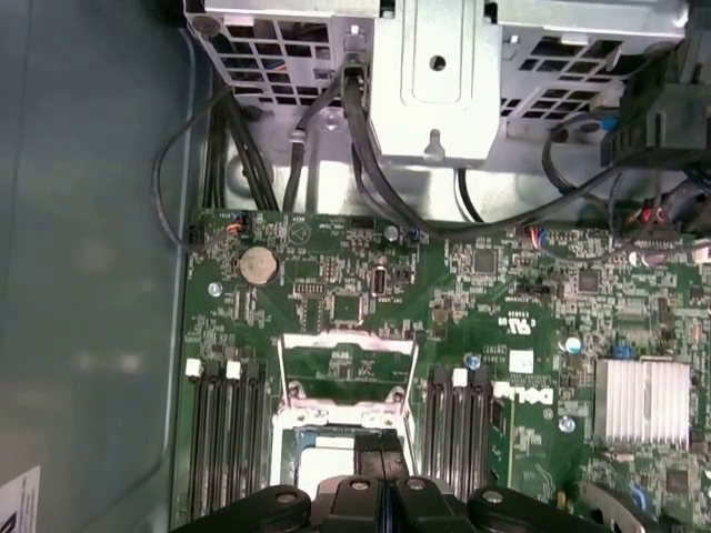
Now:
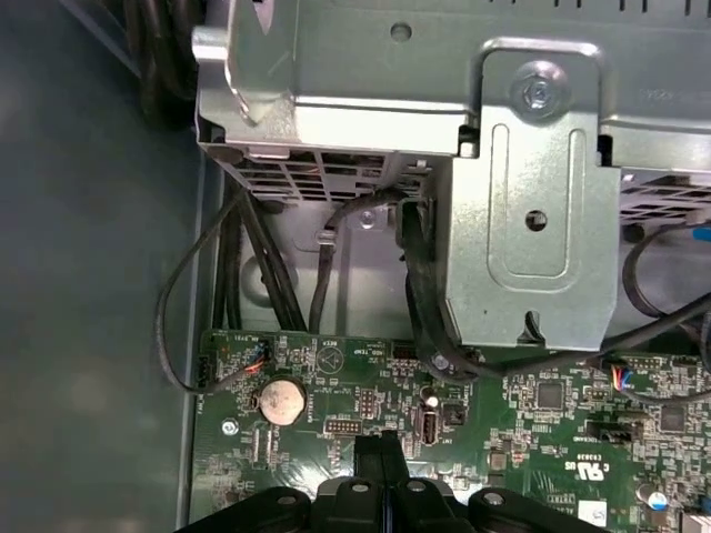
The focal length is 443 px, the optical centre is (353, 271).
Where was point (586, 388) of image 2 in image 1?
[515, 256]
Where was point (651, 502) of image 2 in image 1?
[568, 346]
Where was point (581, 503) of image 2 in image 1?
[512, 353]
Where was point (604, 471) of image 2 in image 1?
[531, 326]
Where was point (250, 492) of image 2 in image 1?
[232, 346]
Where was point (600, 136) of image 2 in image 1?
[488, 3]
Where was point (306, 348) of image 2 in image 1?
[278, 223]
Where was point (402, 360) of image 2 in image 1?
[359, 232]
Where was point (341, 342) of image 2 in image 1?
[308, 218]
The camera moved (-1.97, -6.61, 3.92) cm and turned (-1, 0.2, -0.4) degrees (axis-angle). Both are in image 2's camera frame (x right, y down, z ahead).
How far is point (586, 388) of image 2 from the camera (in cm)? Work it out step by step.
Match in image 1: (515, 256)
Lens distortion: small
With the camera's turn undone = (515, 256) rotated by (1, -0.2, 0.4) degrees = (513, 249)
Shift in y = 249 - 388 = -139 px
Pixels from centre = 249 - 271 = -22 px
Depth = (focal length × move down - pixels from centre × move ahead) / shift = (443 × (-6.61) - (-22) × 3.92) / (-139) = (-2928.23 - (-86.24)) / (-139) = -2841.99 / (-139) = 20.4 cm
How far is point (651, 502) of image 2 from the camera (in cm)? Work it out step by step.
Match in image 1: (568, 346)
Lens distortion: small
With the camera's turn undone = (568, 346) rotated by (1, -0.2, 0.4) degrees = (565, 339)
Shift in y = 339 - 502 = -163 px
Pixels from centre = 339 - 271 = 68 px
Depth = (focal length × move down - pixels from centre × move ahead) / shift = (443 × (-6.61) - 68 × 3.92) / (-163) = (-2928.23 - 266.56) / (-163) = -3194.79 / (-163) = 19.6 cm
